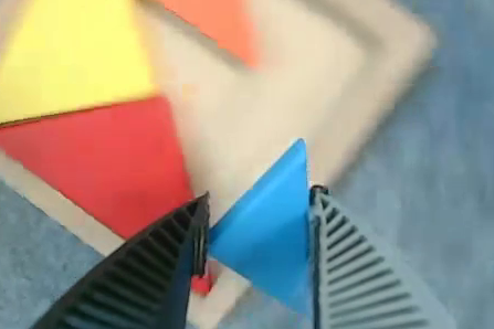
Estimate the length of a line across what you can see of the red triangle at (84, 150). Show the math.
Actual size: about 3.8 cm
Opposite edges: (77, 112), (97, 218)
Size in the image = sqrt((97 - 77)^2 + (218 - 112)^2) = 108 px
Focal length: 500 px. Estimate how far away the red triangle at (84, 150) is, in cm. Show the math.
Depth = focal length * actual size / size in the image = 500 * 3.8 / 108 = 17.6 cm
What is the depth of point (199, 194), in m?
0.170
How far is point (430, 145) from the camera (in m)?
0.155
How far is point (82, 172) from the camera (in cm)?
17.1
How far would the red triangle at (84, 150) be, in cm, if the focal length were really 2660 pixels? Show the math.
Depth = focal length * actual size / size in the image = 2660 * 3.8 / 108 = 93.6 cm
